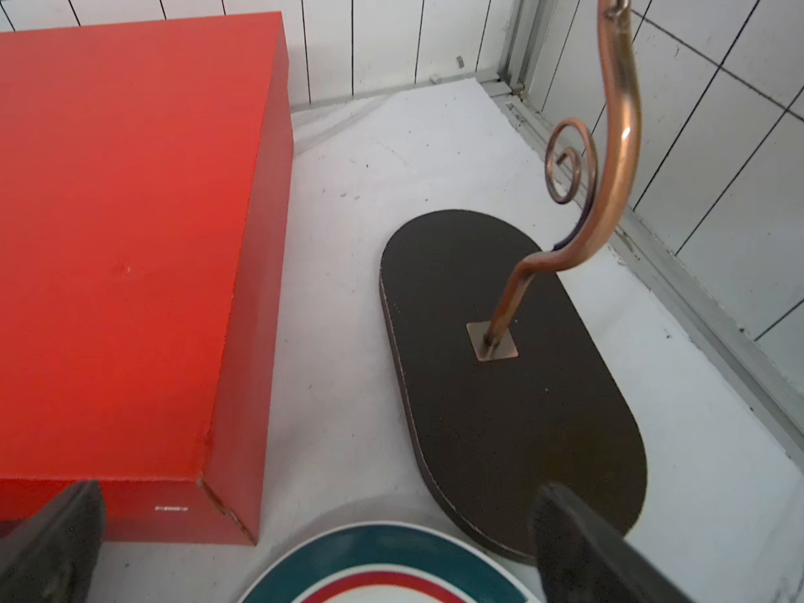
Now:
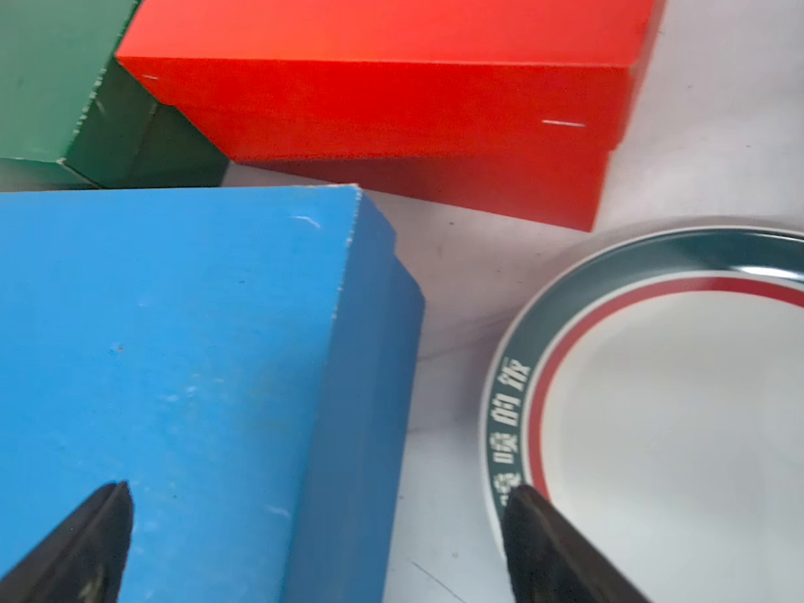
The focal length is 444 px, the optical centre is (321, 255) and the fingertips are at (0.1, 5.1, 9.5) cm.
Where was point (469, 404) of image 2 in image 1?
out of view
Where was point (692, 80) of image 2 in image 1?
[310, 381]
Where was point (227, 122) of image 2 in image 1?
out of view
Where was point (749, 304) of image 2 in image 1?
[379, 595]
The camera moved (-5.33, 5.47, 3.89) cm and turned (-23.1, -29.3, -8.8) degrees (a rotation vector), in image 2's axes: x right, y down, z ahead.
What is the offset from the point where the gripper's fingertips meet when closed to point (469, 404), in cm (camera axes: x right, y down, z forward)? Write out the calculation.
Match in image 1: out of view, so can't triangulate
Estimated depth ≈ 22.2 cm
Right of the camera ≈ 7.5 cm
Down from the camera ≈ 7.0 cm
From the fingertips = (right, down, depth) - fingertips = (7.5, 7.0, 22.2) - (0.1, 5.1, 9.5) = (7.4, 1.9, 12.7) cm
Would closing now pinch that exact spot? no
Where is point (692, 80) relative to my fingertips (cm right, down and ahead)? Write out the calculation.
Match in image 1: (310, 381)
Lens distortion: small
Corrected for the turn = (310, 381) rotated by (23.1, 29.3, 8.8) degrees = (547, 215)
Parallax in x = 547 - 692 = -145 px
Pixels from centre = 547 - 321 = 226 px
Depth = (focal length * move right - pixels from centre * move ahead) / parallax = (444 * (-5.33) - 226 * 3.89) / (-145) = (-2366.52 - 879.14) / (-145) = -3245.66 / (-145) = 22.4 cm
Right of the camera ≈ 18.8 cm
Down from the camera ≈ -8.2 cm
From the fingertips = (right, down, depth) - fingertips = (18.8, -8.2, 22.4) - (0.1, 5.1, 9.5) = (18.7, -13.3, 12.9) cm
Would closing now pinch that exact spot? no
